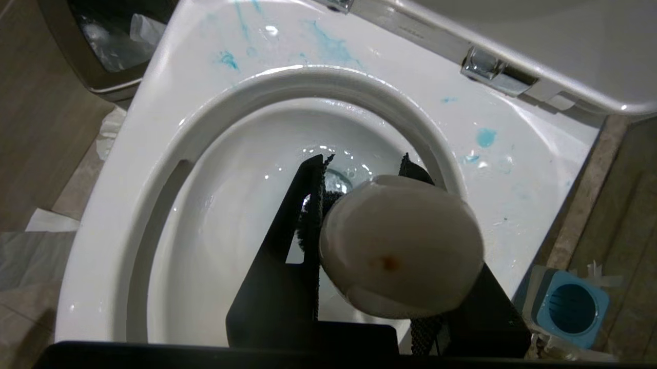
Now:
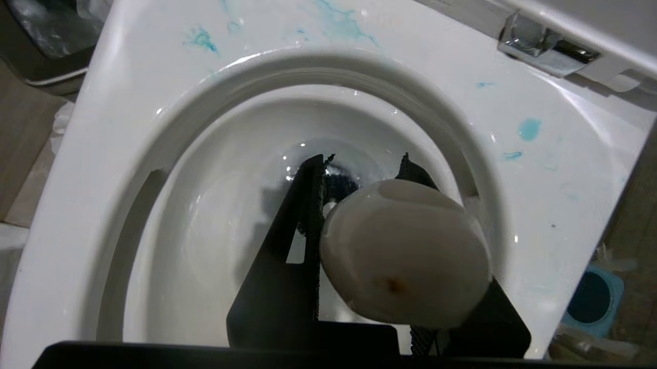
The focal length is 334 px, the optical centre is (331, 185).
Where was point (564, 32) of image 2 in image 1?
[508, 61]
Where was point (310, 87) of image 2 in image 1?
[312, 100]
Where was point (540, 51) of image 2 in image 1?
[493, 75]
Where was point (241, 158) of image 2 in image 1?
[254, 157]
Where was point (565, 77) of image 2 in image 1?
[518, 96]
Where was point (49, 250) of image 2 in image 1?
[102, 212]
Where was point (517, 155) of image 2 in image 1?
[475, 158]
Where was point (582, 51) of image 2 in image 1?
[524, 76]
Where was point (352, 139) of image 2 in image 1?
[349, 146]
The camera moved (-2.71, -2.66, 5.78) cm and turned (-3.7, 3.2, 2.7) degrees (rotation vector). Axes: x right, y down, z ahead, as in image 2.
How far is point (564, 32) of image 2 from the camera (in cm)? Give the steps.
Match in image 1: (508, 61)
Lens distortion: small
With the camera's turn undone = (508, 61) rotated by (3.7, -3.2, -2.7) degrees = (483, 32)
Parallax in x = 483 − 564 = -81 px
Pixels from centre = 483 − 331 = 152 px
Depth = (focal length × move right − pixels from centre × move ahead) ÷ parallax = (334 × (-2.71) − 152 × 5.78) ÷ (-81) = (-905.14 − 878.56) ÷ (-81) = -1783.7 ÷ (-81) = 22.0 cm
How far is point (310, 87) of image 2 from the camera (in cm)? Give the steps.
Match in image 1: (312, 100)
Lens distortion: small
With the camera's turn undone = (312, 100) rotated by (3.7, -3.2, -2.7) degrees = (288, 78)
Parallax in x = 288 − 310 = -22 px
Pixels from centre = 288 − 331 = -43 px
Depth = (focal length × move right − pixels from centre × move ahead) ÷ parallax = (334 × (-2.71) − (-43) × 5.78) ÷ (-22) = (-905.14 − (-248.54)) ÷ (-22) = -656.6 ÷ (-22) = 29.8 cm
